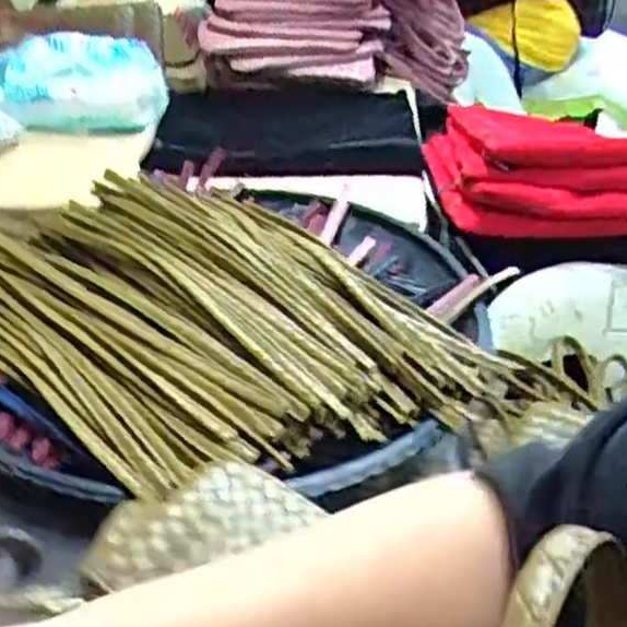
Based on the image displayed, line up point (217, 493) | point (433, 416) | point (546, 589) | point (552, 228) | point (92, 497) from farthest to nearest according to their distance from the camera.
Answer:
point (552, 228) → point (433, 416) → point (92, 497) → point (217, 493) → point (546, 589)

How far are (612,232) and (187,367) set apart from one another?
0.44 m

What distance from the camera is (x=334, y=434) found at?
0.54 metres

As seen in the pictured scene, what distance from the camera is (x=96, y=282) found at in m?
0.64

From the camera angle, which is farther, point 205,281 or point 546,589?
point 205,281

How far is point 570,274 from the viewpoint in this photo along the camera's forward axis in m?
0.80

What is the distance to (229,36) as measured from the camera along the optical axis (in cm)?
111.3

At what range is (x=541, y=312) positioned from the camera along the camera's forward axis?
798mm

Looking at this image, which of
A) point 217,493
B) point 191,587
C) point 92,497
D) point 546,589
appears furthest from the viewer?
point 92,497

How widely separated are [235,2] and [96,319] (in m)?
0.69

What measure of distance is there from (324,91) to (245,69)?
0.11 m

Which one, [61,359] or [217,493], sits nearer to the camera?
[217,493]

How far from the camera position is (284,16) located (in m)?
1.06

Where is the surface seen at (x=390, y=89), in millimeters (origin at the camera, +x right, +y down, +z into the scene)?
(106, -309, 1141)

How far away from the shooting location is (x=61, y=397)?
22.13 inches

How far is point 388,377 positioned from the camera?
0.56 m

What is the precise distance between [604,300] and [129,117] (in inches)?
23.23

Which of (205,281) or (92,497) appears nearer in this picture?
(92,497)

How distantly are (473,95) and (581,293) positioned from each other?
0.60 metres

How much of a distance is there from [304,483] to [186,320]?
15.3cm

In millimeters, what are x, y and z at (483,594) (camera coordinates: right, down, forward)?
(60, 99, 292)

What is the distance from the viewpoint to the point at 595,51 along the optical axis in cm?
162.8

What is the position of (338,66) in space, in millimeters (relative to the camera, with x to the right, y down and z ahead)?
(32, -327, 1094)
